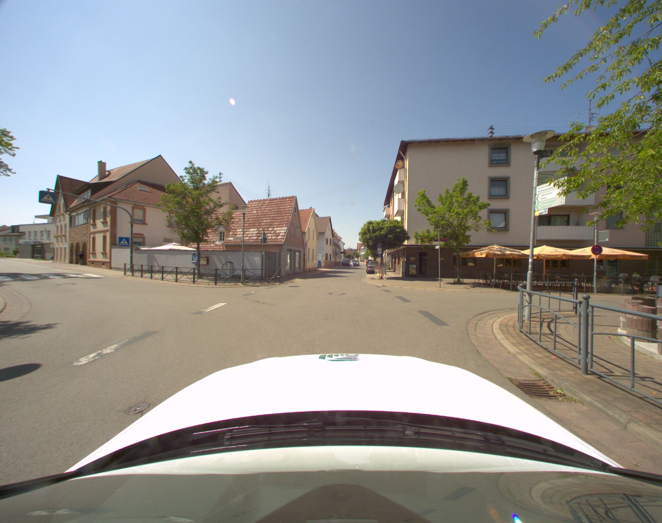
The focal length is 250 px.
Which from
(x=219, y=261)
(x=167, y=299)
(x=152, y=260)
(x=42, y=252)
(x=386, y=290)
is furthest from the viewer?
(x=42, y=252)

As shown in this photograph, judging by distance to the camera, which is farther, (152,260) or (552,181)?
(152,260)

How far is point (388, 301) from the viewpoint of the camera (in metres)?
8.93

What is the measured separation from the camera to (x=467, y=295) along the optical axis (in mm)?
11520

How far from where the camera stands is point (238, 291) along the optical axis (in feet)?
38.1

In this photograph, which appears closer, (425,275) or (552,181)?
(552,181)

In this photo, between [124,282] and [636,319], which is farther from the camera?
[124,282]

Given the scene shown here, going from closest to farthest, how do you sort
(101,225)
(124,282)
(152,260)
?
(124,282)
(152,260)
(101,225)

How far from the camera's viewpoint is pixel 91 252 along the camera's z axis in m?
28.6

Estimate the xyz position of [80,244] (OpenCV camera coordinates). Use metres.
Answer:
(-32.26, -1.94, 31.35)

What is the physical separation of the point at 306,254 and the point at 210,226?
12026 millimetres

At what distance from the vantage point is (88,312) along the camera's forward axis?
23.4 feet

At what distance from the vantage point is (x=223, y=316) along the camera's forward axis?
649 centimetres

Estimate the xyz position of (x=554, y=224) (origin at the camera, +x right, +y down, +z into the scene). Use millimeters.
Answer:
(19616, -3137, 22175)

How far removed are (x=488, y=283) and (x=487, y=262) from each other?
17.9 ft

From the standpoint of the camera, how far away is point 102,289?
11.9 metres

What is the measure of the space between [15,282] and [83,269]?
13.9 metres

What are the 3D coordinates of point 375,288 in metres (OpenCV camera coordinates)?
(2.17, 1.57, 13.60)

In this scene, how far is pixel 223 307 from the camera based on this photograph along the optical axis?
7.69 m

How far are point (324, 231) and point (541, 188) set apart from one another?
35064mm

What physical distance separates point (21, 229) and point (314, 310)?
87652 mm

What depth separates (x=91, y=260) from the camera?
2816cm

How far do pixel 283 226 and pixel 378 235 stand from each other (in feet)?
28.2
